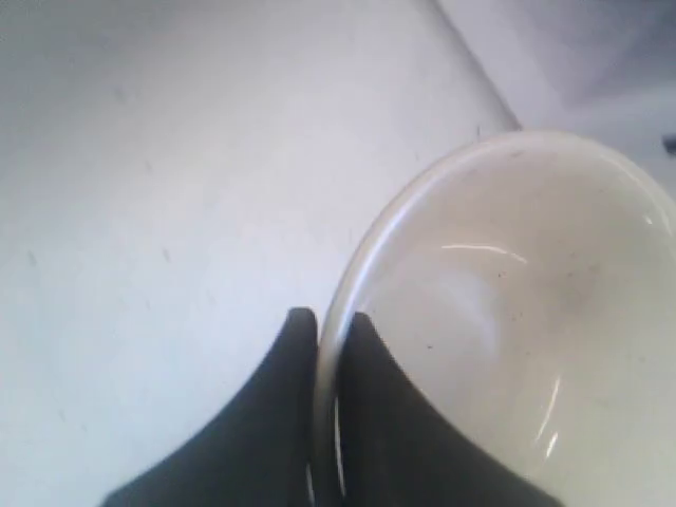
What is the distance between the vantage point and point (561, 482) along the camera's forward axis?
0.150 metres

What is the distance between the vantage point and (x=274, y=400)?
0.085m

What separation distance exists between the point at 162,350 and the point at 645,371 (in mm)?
183

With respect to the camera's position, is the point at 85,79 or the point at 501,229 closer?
the point at 501,229

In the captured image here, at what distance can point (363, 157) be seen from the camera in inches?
10.71

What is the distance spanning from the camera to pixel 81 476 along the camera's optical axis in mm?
215

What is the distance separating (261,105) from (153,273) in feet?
0.310

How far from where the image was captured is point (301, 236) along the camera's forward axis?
25.6 centimetres

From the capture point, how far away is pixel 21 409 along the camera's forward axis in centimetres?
20.9

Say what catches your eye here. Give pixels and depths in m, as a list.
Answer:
- cream bowl (507,318): 0.160 m

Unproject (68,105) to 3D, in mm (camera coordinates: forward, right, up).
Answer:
(224, -114, 54)

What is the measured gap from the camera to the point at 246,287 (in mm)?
245

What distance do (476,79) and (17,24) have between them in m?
0.230

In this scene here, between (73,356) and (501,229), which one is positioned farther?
(73,356)

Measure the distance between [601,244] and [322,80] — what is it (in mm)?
165

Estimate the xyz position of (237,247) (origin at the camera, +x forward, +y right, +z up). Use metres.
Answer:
(0.244, -0.047, -0.008)

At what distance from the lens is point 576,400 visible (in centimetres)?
15.7

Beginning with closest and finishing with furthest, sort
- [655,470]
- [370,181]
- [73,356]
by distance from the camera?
[655,470] < [73,356] < [370,181]
